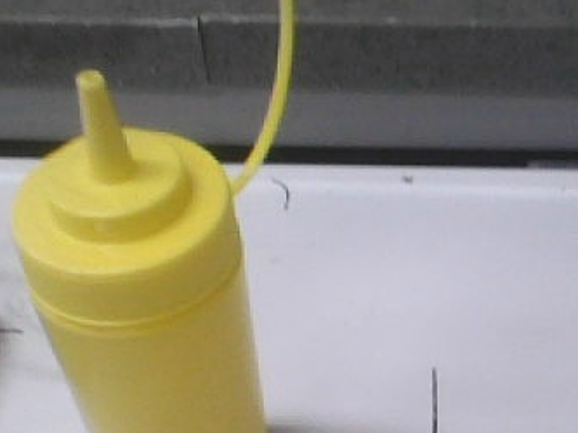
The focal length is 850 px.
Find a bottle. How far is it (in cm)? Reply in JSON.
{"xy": [125, 226], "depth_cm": 21.6}
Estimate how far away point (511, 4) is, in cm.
42.2
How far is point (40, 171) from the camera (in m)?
0.237
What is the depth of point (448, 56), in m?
0.424
